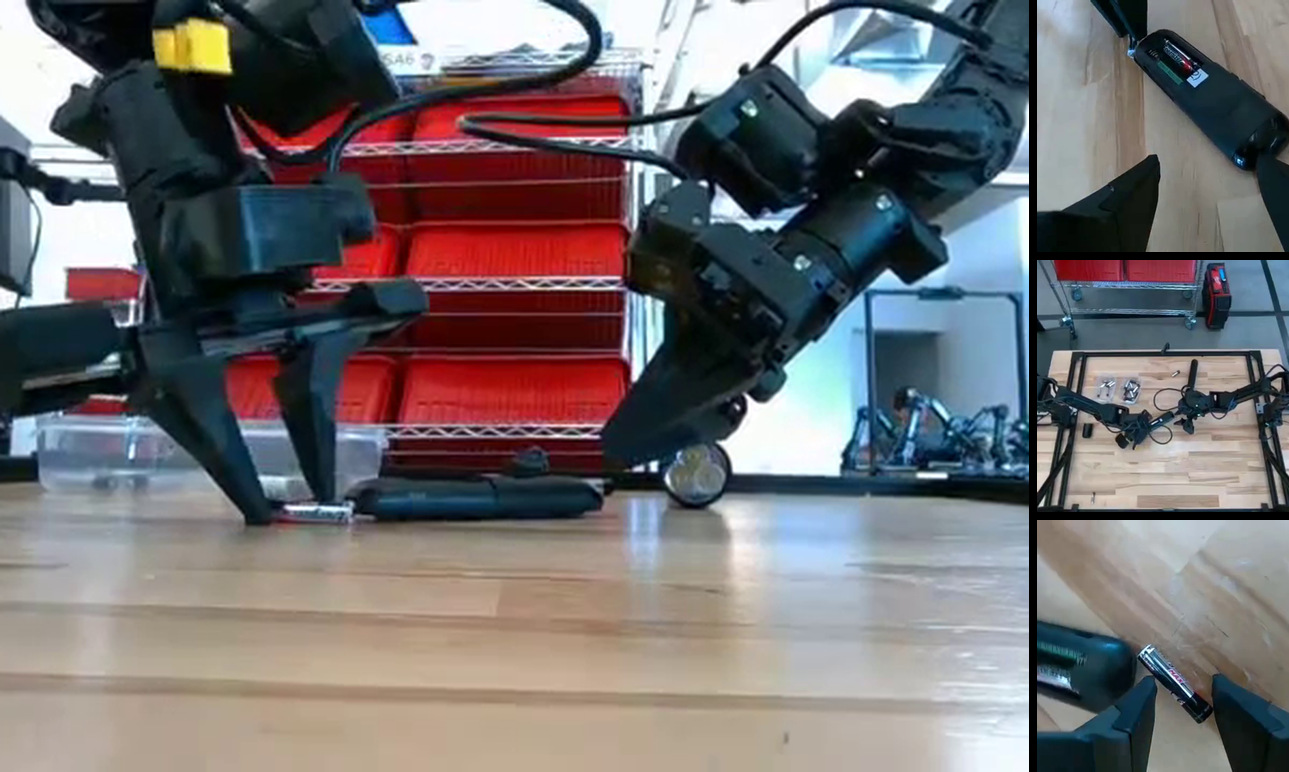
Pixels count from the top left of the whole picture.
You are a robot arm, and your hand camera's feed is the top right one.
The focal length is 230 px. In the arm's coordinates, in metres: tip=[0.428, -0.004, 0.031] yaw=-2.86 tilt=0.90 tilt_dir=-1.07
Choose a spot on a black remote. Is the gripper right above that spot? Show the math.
Black remote: at (1212, 98)
Spot straight below the gripper: (1221, 183)
Error right in the picture ≈ 0.000 m
Error up in the picture ≈ 0.048 m
Picture right, in the arm's axes = (cos(yaw), sin(yaw)) = (cos(-2.86), sin(-2.86)) = (-0.961, -0.278)
Picture up, in the arm's axes = (-sin(yaw), cos(yaw)) = (0.278, -0.961)
Move = error right × picture right + error up × picture up = 0.000 × (-0.961, -0.278) + 0.048 × (0.278, -0.961) = (0.013, -0.046) m
Goal = tip + move = (0.428, -0.004) + (0.013, -0.046) = (0.441, -0.050) m
Distance to move = √(0.013² + (-0.046)²) = 0.048 m
Lined up (within 0.02 m)? 0.048 ≥ 0.02, so no
